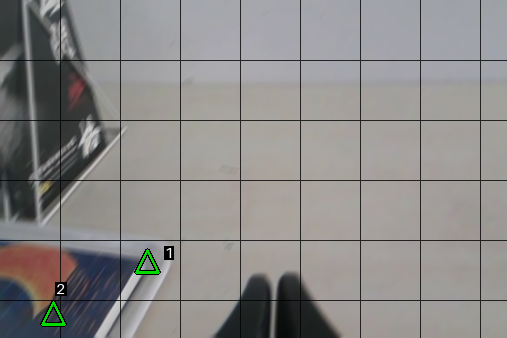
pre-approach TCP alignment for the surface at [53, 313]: 15 centimetres left; 11 centimetres down
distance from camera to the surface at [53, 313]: 29 centimetres
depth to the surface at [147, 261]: 35 centimetres
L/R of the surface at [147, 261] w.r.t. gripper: left
